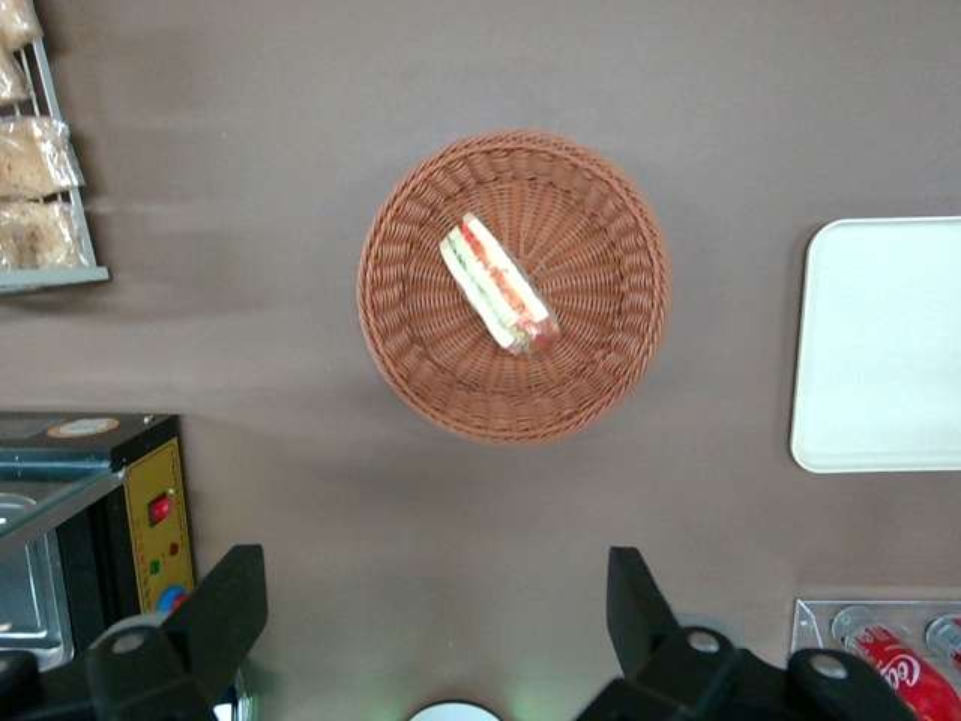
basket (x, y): <406, 340>
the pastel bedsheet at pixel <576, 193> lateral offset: Not in the image.
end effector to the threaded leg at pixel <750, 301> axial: No threaded leg in this image.
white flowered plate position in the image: No white flowered plate in this image.
